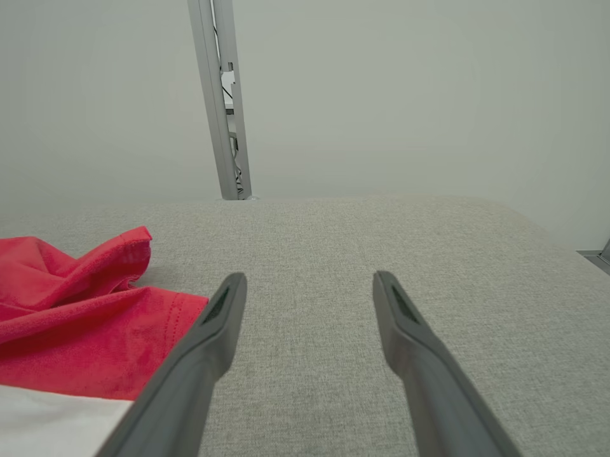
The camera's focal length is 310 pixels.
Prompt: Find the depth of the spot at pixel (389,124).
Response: About 0.641 meters

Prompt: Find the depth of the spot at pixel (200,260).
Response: About 0.269 meters

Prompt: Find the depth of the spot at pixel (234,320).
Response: About 0.087 meters

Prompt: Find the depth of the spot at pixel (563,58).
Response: About 0.584 meters

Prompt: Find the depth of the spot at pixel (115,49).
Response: About 0.553 meters

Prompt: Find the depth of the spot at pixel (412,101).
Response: About 0.620 meters

